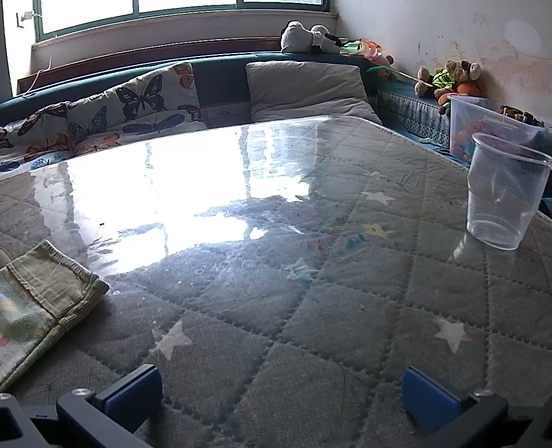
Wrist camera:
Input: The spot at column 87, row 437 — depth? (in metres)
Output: 0.062
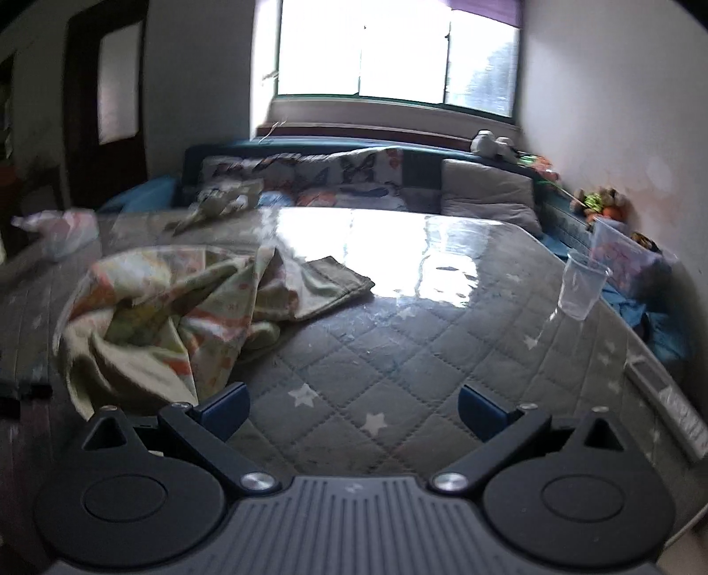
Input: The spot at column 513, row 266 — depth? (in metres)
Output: 0.501
